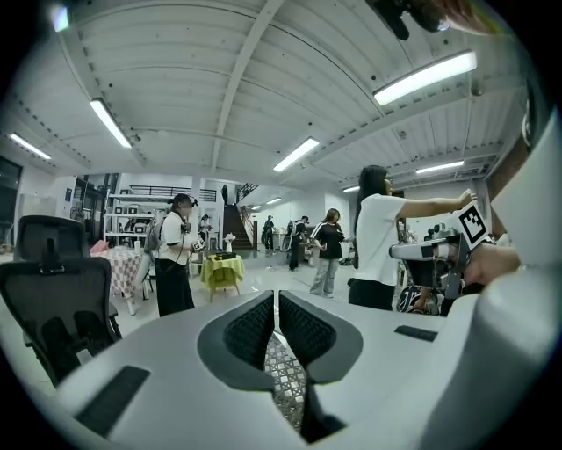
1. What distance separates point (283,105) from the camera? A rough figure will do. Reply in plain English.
Point (283,105) appears at a camera distance of 1.5 m.
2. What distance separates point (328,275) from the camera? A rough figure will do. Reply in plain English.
Point (328,275) appears at a camera distance of 2.2 m.
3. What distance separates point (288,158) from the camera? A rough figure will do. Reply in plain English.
Point (288,158) appears at a camera distance of 2.2 m.
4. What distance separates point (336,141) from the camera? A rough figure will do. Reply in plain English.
Point (336,141) appears at a camera distance of 2.2 m.
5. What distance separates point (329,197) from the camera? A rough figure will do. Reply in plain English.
Point (329,197) appears at a camera distance of 4.2 m.
